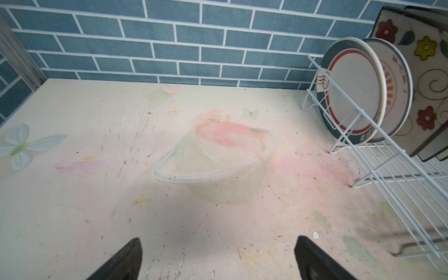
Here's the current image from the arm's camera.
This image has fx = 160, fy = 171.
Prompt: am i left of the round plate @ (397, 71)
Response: yes

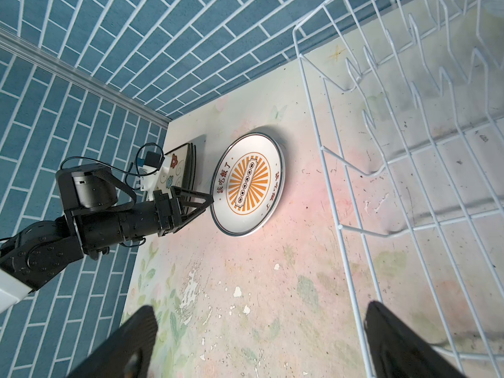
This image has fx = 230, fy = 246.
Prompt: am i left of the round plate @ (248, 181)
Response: no

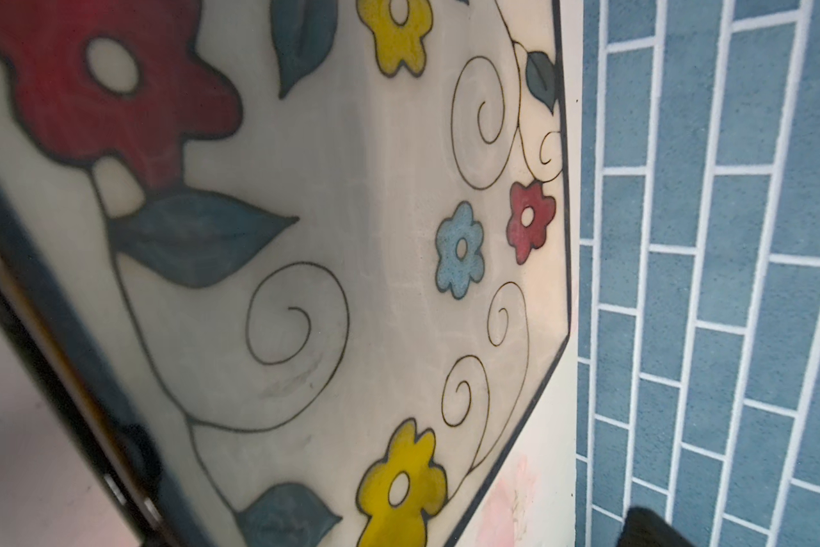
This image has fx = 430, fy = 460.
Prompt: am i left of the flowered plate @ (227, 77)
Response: no

